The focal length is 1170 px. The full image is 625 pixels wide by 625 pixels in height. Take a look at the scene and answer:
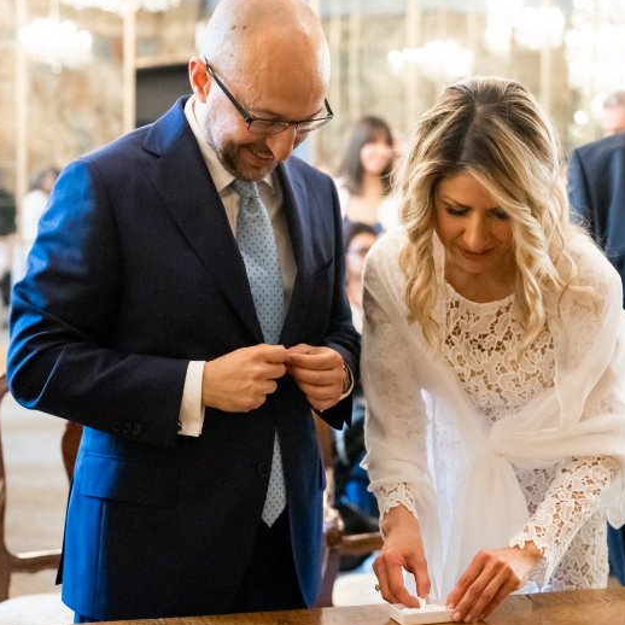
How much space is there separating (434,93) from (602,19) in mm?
1927

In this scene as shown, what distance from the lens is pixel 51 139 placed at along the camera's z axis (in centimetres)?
1228

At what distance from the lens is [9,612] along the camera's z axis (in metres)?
3.03

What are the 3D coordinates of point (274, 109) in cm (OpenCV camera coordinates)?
(-6, -34, 195)

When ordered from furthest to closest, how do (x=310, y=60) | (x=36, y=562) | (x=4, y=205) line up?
(x=4, y=205)
(x=36, y=562)
(x=310, y=60)

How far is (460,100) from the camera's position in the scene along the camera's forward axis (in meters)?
2.14

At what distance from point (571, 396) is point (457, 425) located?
0.80 feet

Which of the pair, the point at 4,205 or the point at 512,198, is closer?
the point at 512,198

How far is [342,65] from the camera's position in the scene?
1281 centimetres

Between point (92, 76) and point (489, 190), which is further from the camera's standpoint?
point (92, 76)

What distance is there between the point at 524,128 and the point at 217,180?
1.84 ft

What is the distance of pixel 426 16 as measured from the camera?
41.1 feet

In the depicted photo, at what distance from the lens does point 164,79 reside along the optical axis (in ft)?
42.5

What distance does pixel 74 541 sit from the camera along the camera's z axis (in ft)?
7.02

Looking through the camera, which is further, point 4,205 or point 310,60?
point 4,205

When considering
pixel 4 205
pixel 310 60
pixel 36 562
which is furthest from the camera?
pixel 4 205

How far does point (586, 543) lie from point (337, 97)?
35.4 ft

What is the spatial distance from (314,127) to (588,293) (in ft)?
1.93

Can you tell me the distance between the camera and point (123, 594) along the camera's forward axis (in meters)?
2.09

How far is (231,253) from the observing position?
2.07m

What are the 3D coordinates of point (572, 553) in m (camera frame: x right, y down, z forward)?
(0.51, 0.47, 2.27)

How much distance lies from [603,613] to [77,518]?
947 millimetres

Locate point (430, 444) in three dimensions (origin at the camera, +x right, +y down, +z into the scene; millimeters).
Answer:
(236, 265, 2348)
